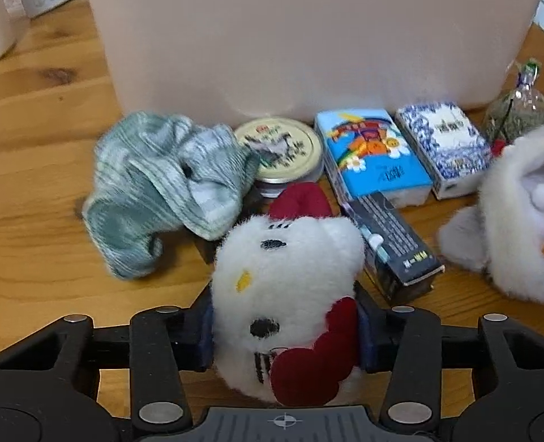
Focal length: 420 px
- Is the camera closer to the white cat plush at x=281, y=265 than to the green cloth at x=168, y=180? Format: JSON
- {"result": true}
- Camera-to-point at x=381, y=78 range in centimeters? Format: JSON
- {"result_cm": 23.3}
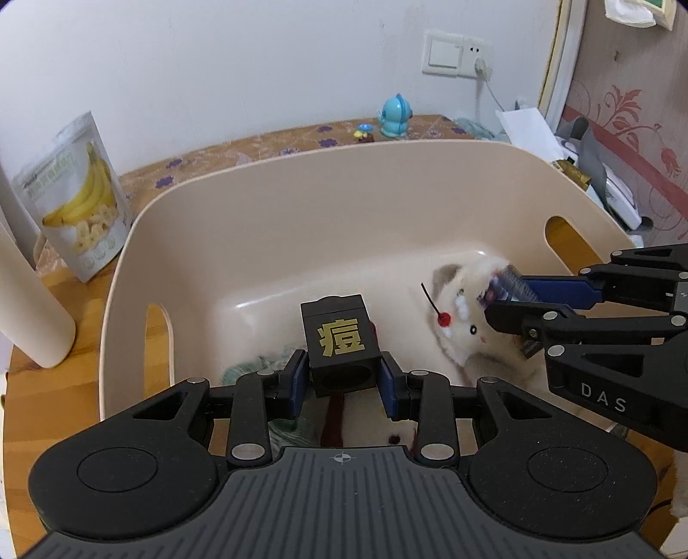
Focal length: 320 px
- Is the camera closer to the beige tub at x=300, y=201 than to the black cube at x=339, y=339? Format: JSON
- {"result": false}
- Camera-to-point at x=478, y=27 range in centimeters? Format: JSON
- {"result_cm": 44.1}
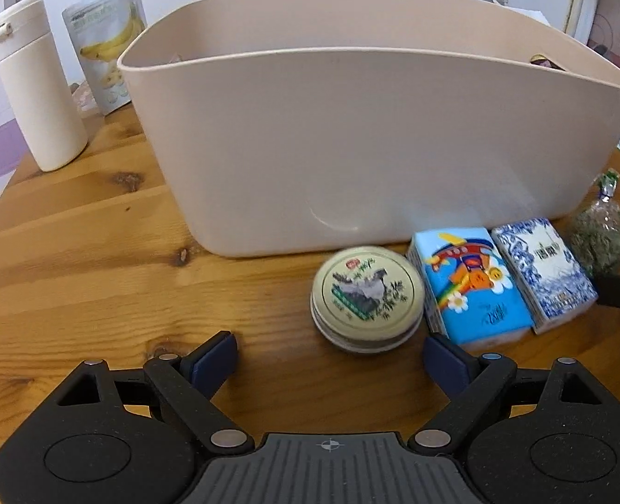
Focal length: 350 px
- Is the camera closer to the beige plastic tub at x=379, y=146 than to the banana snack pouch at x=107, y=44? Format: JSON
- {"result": true}
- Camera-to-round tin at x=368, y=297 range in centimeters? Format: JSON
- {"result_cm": 15.3}
